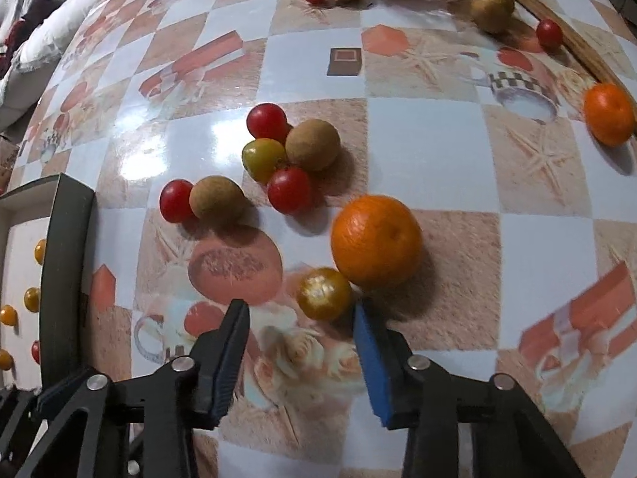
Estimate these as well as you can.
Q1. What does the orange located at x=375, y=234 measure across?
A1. ~3.5 centimetres.

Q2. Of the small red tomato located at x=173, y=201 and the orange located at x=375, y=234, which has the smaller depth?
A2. The orange.

